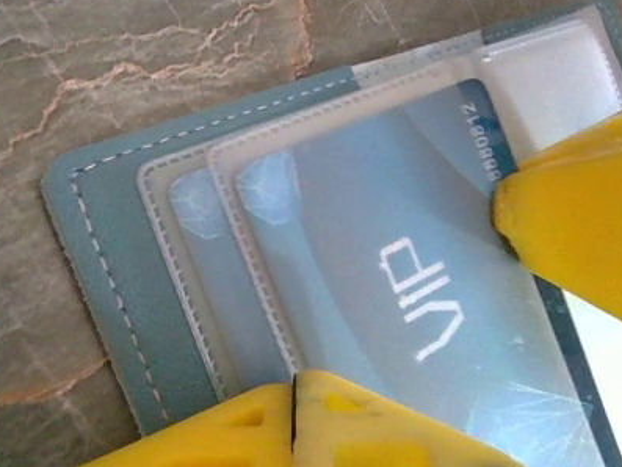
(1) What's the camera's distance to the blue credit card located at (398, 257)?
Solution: Approx. 0.116 metres
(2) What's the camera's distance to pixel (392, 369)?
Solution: Approx. 0.113 metres
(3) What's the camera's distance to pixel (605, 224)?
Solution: Approx. 0.101 metres
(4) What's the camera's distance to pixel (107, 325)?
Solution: Approx. 0.091 metres
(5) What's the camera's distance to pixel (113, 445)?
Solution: Approx. 0.090 metres
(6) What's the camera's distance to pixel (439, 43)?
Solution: Approx. 0.135 metres
